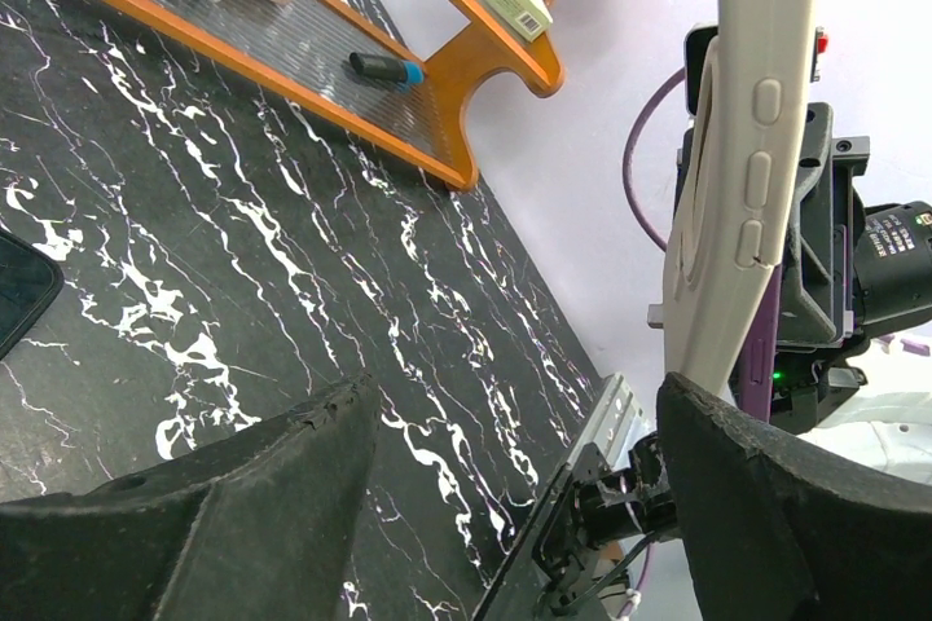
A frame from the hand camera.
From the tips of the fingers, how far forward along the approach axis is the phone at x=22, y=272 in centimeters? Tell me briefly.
Roughly 8.7 cm.
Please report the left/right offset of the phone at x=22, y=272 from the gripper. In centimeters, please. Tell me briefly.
21.8 cm left to line up with the phone at x=22, y=272.
